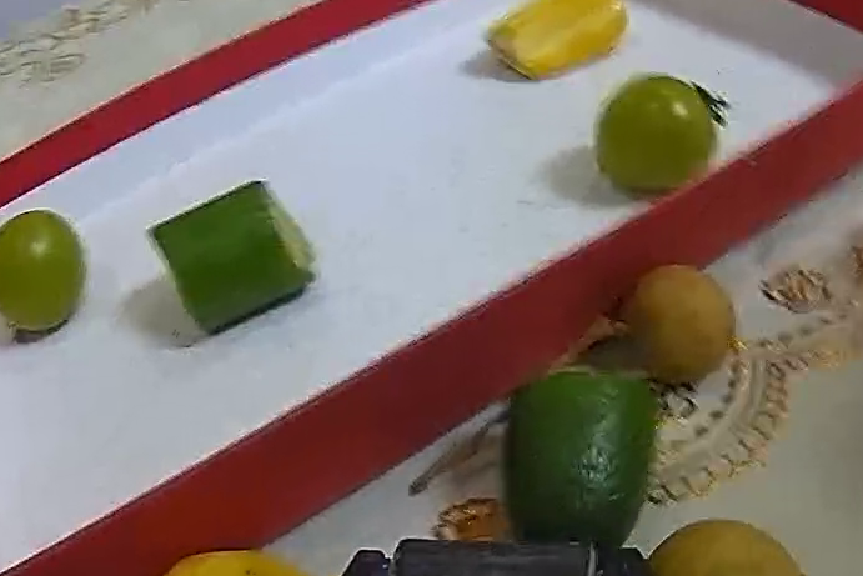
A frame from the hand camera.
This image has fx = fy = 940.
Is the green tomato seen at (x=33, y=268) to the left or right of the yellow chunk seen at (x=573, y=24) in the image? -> left
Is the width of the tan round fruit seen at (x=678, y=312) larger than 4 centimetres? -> no
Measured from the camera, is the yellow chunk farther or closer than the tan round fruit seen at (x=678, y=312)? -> farther
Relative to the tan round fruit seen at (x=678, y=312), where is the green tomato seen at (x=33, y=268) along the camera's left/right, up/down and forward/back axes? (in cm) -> left by 17.6, up by 1.6, forward by 4.0
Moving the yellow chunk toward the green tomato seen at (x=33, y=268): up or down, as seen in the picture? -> down
